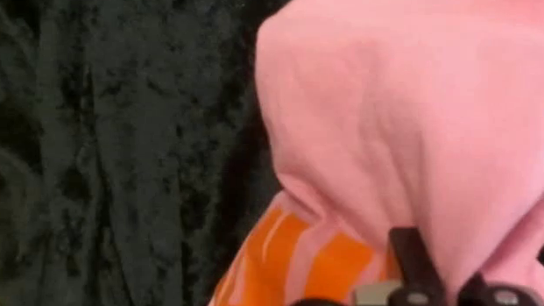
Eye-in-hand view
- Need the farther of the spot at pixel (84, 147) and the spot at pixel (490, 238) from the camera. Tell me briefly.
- The spot at pixel (84, 147).
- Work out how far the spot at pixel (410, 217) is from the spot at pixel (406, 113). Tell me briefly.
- My estimate is 2.7cm.
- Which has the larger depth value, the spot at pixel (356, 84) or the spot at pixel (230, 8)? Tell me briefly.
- The more distant is the spot at pixel (230, 8).
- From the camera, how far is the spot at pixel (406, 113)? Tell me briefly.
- The spot at pixel (406, 113) sits about 16.9cm away.
